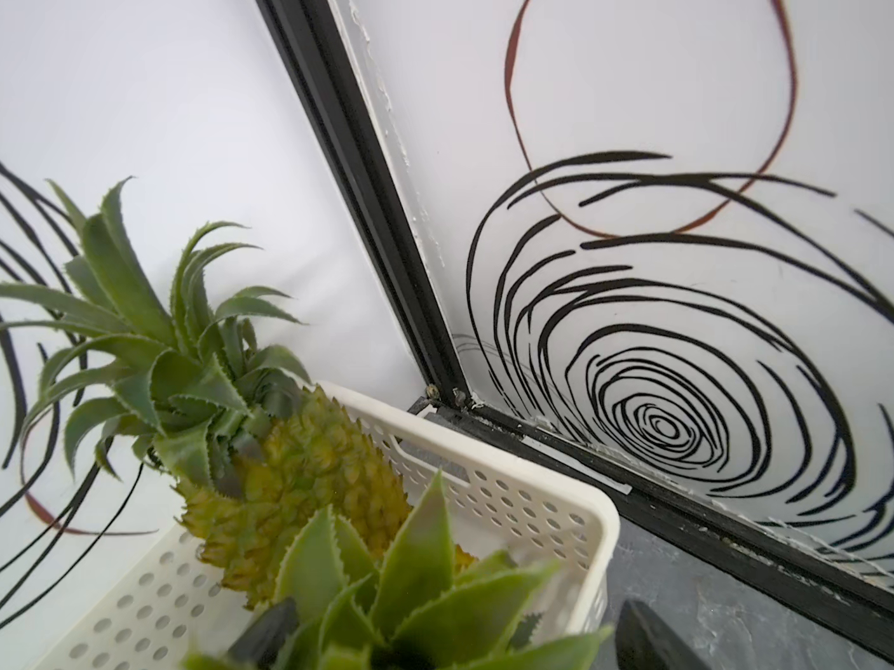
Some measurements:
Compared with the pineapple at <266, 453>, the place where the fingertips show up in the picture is lower.
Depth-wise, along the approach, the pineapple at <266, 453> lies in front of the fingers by 10.4cm.
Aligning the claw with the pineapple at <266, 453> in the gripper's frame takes 9.4cm left and 3.3cm down.
